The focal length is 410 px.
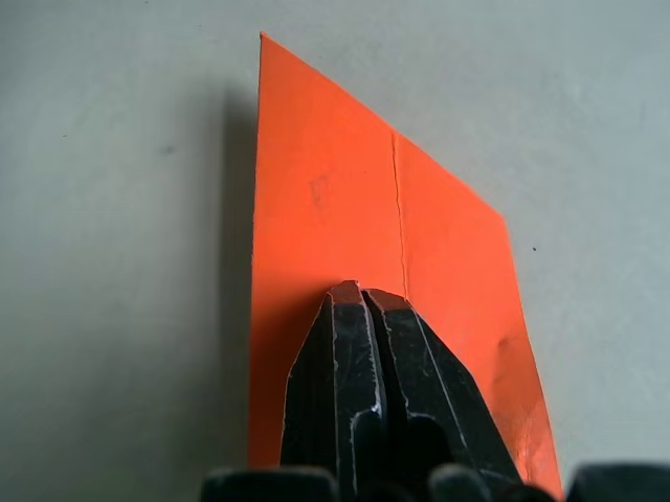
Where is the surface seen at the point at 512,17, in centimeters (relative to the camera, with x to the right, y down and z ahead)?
(7.9, -10.3, 18.1)

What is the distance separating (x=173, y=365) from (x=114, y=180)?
0.211 ft

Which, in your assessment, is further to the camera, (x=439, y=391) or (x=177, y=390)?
(x=177, y=390)

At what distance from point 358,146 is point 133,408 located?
0.311 ft

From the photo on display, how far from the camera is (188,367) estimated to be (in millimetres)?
106

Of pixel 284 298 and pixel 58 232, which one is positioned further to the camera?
pixel 58 232

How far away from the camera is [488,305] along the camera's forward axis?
12.0 cm

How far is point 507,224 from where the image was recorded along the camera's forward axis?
0.137 m

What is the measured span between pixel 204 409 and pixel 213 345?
16 millimetres

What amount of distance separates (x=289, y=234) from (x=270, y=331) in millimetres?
24

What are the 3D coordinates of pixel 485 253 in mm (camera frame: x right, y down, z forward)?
(47, 2, 128)

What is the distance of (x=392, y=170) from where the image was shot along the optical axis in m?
0.128

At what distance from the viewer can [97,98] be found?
142 mm

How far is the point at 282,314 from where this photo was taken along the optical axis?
9.9 cm

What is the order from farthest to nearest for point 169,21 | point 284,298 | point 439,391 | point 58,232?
point 169,21 → point 58,232 → point 284,298 → point 439,391

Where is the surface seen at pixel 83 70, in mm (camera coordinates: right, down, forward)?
(-91, -64, 146)

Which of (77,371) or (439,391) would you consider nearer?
(439,391)

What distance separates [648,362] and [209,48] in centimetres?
18.3

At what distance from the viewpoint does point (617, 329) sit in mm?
128

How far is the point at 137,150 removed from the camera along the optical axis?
13.5cm

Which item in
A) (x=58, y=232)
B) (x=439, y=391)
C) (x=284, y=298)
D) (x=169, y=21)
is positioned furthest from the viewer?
(x=169, y=21)

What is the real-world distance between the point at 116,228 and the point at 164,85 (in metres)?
0.058

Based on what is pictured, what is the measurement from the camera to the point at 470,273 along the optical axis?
123 mm
